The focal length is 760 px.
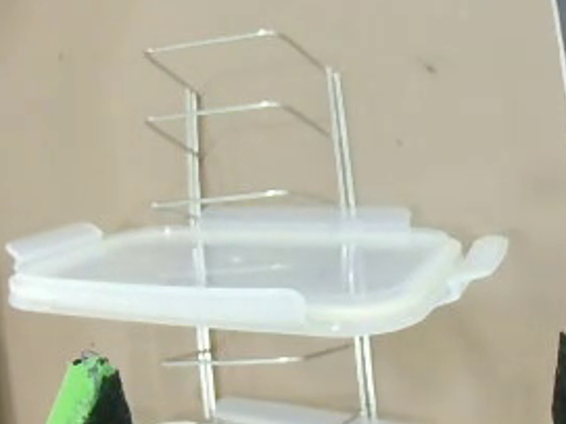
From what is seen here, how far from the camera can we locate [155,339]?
45.0 centimetres

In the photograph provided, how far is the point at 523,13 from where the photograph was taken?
1.378 feet

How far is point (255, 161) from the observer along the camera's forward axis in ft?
1.471

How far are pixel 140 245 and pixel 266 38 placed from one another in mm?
149

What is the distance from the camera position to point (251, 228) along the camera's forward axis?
0.438 meters

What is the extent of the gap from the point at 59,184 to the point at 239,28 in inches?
6.02

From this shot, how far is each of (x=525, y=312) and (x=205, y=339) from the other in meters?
0.184

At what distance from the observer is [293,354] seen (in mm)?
428

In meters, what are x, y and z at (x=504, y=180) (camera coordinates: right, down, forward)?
(0.124, -0.017, 0.412)

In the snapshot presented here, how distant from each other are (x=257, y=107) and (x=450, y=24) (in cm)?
12.5

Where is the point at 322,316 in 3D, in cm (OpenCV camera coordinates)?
(1.3, 3.6, 26.1)

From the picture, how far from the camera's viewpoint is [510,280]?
404 mm

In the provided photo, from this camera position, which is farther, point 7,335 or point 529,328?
point 7,335

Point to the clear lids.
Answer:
[245, 272]

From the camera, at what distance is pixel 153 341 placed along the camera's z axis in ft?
1.475

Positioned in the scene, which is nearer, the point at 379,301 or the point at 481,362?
the point at 379,301

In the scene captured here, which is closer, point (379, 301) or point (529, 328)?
point (379, 301)

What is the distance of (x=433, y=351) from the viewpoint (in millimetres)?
409
